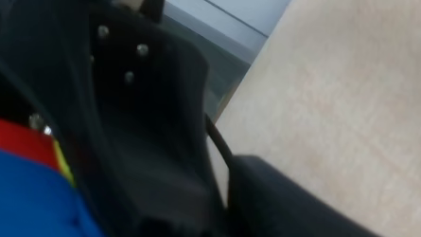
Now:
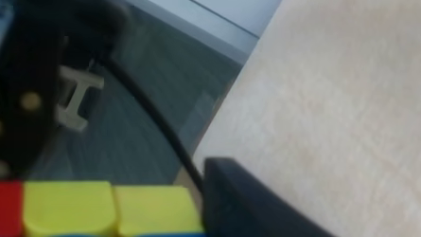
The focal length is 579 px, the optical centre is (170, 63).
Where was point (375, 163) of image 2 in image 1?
[382, 165]
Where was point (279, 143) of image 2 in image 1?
[286, 143]
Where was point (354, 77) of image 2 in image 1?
[363, 79]
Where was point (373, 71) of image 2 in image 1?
[383, 74]
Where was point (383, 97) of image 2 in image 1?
[393, 100]
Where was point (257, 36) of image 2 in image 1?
[266, 35]
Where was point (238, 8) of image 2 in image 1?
[248, 6]
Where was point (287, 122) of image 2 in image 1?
[294, 122]
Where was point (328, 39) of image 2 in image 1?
[338, 40]
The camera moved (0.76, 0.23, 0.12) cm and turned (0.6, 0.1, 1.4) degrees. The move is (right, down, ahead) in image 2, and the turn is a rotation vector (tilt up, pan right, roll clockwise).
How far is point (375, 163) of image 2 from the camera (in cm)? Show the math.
In image 1: (382, 165)
Lens distortion: small
With the camera's turn undone = (382, 165) rotated by (-0.6, -0.1, -1.4) degrees = (384, 166)
Shift in x = 384 - 375 = 9 px, too small to triangulate
Estimated depth ≈ 42.5 cm
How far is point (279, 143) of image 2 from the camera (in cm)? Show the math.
In image 1: (286, 143)
Lens distortion: small
With the camera's turn undone = (286, 143) rotated by (-0.6, -0.1, -1.4) degrees = (287, 146)
Shift in x = 287 - 279 = 8 px, too small to triangulate
Estimated depth ≈ 51.3 cm
